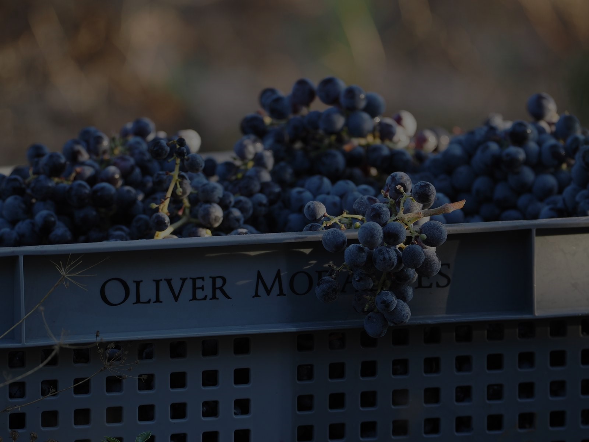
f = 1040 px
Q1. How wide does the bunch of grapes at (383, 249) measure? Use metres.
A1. I'd put it at 0.07 m.

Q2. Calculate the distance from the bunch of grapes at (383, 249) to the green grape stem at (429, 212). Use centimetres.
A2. Just about 4 cm.

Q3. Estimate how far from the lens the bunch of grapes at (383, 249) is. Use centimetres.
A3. 52 cm or so.

